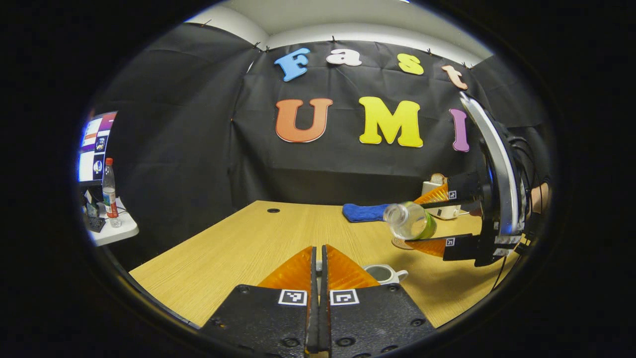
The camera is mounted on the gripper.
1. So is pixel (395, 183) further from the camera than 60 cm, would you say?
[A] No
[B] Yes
[B]
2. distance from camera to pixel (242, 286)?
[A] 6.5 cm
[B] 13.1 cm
[A]
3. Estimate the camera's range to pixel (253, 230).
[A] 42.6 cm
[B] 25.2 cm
[A]
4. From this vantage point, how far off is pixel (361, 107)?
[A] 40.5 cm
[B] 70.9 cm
[B]
